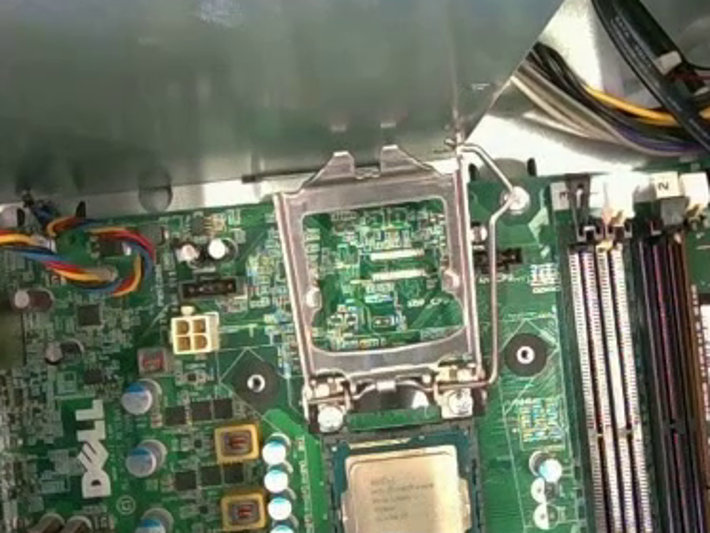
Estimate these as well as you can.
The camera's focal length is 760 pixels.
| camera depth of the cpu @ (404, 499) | 202 millimetres |
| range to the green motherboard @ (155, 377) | 210 millimetres |
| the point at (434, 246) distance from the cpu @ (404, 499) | 70 millimetres |
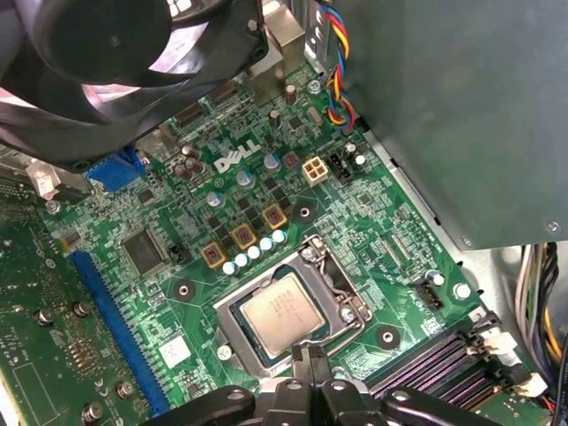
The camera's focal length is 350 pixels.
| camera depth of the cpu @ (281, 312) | 174 millimetres |
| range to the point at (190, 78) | 139 millimetres |
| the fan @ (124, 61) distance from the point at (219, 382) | 150 millimetres |
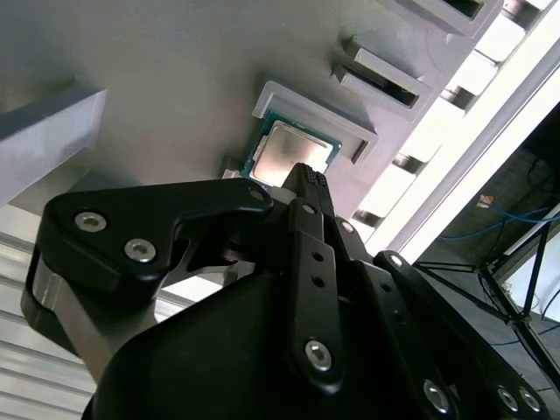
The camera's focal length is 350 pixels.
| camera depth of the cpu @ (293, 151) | 162 millimetres |
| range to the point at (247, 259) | 109 millimetres |
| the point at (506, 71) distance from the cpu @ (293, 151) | 106 millimetres |
